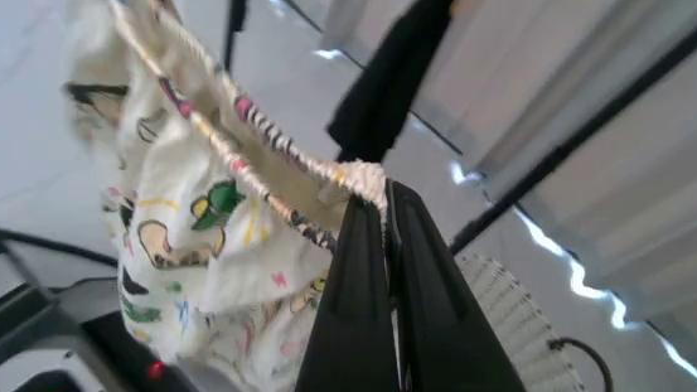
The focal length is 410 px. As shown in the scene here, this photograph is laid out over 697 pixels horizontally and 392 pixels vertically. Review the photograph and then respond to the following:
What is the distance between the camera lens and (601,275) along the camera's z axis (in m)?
1.46

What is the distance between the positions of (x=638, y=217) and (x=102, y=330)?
1517 mm

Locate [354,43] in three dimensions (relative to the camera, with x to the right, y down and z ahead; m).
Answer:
(0.026, -0.649, 1.757)

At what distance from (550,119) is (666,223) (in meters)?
0.48

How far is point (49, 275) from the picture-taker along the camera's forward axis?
0.93 m

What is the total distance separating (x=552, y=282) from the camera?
146.9cm

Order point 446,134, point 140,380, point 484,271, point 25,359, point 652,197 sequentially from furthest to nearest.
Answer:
point 446,134, point 652,197, point 484,271, point 140,380, point 25,359

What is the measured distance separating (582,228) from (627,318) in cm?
36.4

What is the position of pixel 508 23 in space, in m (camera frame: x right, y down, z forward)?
(0.504, -0.544, 1.296)

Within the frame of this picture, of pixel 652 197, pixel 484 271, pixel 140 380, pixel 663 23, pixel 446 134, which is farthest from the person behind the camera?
pixel 446 134

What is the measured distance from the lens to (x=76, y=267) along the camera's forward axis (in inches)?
38.32

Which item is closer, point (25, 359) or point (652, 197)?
point (25, 359)

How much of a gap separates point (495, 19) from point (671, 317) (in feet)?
3.93

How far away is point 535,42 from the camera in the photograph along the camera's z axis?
127.0 cm

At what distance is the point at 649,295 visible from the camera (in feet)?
4.60

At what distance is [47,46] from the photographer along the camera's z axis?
131.5cm

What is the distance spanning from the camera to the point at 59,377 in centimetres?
48.5

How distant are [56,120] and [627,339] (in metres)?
2.00

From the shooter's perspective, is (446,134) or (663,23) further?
(446,134)

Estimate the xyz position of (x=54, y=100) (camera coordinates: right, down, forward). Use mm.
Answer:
(-877, -286, 1214)

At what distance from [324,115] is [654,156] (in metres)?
1.08

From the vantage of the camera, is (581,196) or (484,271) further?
(581,196)

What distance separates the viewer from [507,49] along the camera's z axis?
1.34 m
